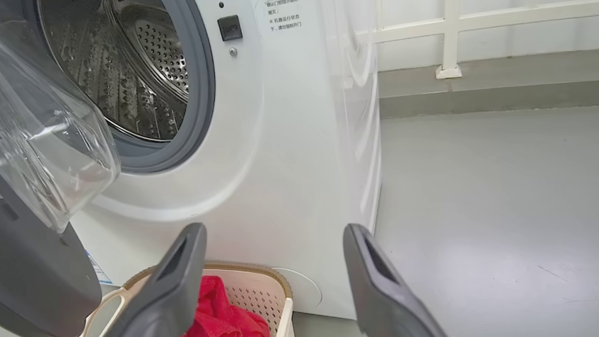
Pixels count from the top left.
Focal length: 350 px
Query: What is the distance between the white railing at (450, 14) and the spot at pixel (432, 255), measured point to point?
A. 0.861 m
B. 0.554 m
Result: A
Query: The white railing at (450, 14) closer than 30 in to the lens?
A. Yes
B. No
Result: B
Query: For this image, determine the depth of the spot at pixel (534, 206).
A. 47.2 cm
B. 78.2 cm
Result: B
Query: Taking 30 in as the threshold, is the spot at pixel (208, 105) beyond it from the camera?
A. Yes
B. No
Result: B
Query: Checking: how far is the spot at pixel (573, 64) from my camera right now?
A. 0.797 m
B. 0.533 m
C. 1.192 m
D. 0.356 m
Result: C
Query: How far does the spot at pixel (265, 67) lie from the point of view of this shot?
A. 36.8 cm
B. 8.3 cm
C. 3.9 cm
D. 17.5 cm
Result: A
